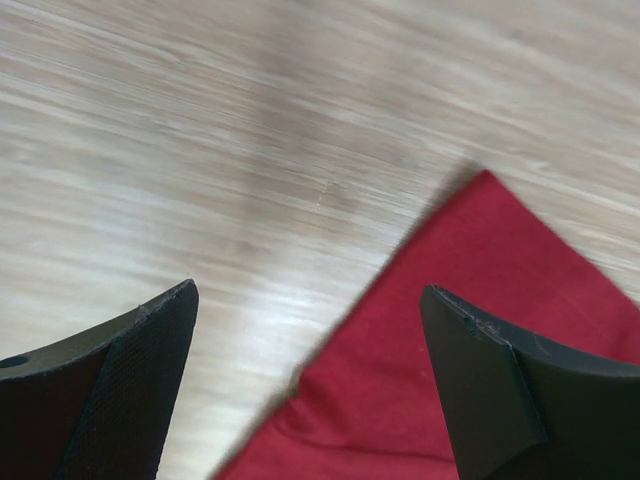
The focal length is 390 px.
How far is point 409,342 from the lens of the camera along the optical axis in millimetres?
221

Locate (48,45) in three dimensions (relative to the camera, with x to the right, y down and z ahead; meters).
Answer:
(-0.111, -0.080, 0.158)

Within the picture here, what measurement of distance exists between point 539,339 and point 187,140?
0.510 ft

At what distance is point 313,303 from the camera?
0.682ft

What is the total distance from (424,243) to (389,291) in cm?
3.1

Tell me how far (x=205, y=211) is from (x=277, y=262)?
4.3cm

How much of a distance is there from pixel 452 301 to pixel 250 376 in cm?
13.8

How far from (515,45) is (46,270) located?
244 millimetres

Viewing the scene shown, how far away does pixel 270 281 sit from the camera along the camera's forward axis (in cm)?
20.1

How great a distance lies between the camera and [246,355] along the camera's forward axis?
0.698 ft

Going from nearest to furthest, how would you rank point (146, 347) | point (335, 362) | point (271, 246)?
point (146, 347), point (271, 246), point (335, 362)

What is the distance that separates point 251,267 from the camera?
197mm

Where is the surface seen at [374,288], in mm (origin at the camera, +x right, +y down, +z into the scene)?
(28, 25, 209)

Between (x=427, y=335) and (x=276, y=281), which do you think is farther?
(x=276, y=281)

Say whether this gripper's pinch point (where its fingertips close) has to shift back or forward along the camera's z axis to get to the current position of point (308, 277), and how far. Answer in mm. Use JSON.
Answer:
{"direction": "forward", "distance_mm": 54}

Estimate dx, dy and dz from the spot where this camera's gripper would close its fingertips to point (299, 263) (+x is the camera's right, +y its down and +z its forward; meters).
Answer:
(-0.008, -0.007, 0.051)

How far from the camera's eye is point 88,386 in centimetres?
7.5

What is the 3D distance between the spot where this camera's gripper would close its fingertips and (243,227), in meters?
0.059

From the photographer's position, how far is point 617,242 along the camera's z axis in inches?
8.61

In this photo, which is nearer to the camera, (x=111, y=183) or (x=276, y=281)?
(x=111, y=183)

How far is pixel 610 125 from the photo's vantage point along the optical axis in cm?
19.7

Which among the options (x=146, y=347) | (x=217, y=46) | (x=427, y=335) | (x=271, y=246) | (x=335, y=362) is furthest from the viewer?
(x=335, y=362)

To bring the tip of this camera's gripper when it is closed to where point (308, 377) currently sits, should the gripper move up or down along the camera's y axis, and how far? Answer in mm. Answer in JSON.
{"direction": "down", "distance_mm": 58}

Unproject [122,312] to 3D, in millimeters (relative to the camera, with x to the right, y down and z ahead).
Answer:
(-100, 35, 197)

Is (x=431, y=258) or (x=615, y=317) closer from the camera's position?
(x=431, y=258)

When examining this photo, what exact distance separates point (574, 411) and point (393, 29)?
16.3 cm

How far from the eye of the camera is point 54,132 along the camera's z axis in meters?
0.168
